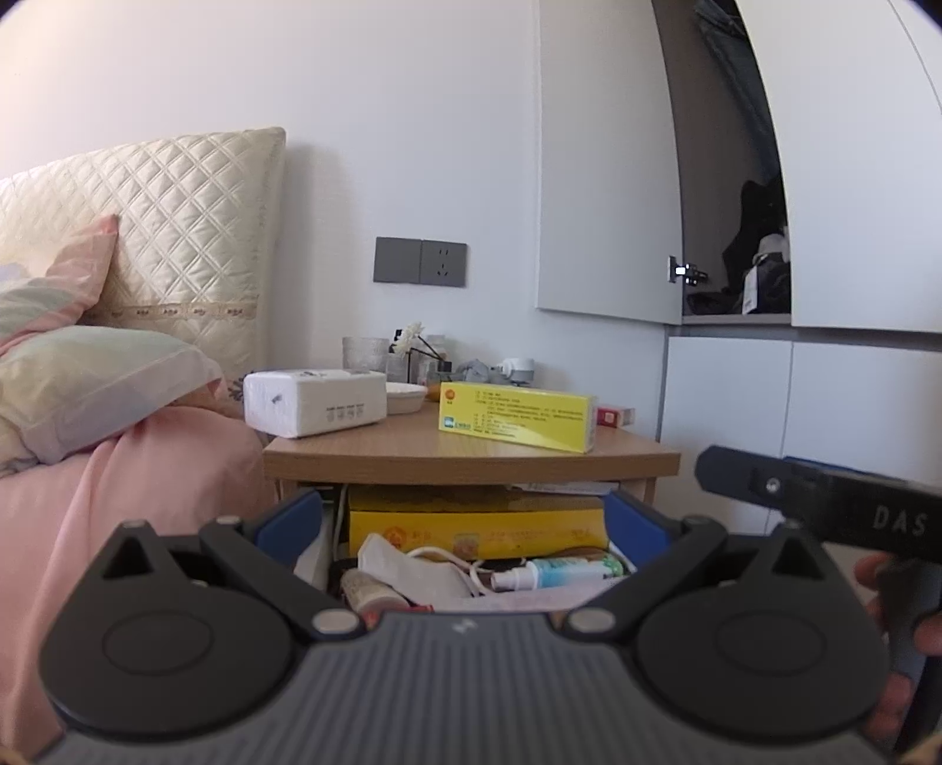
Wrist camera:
Input: Which image half, right or left, should the arm drop a lid in so it is on the other side from the white tissue pack?
A) right
B) left
Output: A
Input: Which way, left or right, should the robot turn its wrist to bring the white tissue pack to the middle of the picture?
A) left
B) right
Output: A
